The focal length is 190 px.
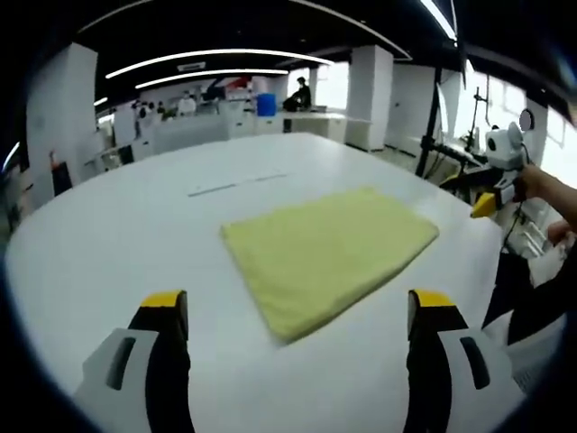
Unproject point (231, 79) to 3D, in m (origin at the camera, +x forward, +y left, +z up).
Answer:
(5.057, 2.203, 4.477)

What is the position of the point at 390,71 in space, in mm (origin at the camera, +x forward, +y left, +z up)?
(3270, -2268, 3396)

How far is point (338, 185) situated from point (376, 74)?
436.4cm

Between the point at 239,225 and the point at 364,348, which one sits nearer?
the point at 364,348

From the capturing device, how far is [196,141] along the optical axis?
3.015ft

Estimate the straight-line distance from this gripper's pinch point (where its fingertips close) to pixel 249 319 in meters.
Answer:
0.11

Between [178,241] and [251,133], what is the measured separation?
90.26 inches

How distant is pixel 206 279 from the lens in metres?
0.23

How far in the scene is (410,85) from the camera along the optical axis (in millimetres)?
3358

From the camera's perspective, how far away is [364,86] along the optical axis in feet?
11.56

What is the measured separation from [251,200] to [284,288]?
0.24m

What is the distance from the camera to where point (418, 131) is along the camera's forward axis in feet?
12.04

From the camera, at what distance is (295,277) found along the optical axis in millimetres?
242

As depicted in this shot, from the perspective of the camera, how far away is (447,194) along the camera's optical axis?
19.93 inches

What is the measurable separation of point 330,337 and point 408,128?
5.13m

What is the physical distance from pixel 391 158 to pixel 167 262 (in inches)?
173.03

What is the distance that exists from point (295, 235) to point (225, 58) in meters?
6.81

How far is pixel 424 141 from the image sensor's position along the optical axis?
687 millimetres

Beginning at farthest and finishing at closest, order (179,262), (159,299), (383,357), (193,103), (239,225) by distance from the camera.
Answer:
1. (193,103)
2. (239,225)
3. (179,262)
4. (383,357)
5. (159,299)

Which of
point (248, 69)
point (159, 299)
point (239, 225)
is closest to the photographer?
point (159, 299)

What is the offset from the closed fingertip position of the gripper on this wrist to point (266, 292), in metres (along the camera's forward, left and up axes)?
(0.093, 0.034, -0.046)

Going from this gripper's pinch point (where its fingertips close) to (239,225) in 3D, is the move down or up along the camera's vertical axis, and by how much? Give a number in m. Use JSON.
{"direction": "up", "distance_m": 0.029}

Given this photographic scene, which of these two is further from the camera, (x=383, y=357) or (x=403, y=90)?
(x=403, y=90)

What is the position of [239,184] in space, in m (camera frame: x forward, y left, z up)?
(0.480, 0.149, 0.074)

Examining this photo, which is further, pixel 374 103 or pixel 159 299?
pixel 374 103

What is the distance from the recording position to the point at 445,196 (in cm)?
49.2

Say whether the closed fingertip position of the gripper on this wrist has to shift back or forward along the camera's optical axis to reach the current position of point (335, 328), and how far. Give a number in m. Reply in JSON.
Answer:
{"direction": "forward", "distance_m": 0.058}
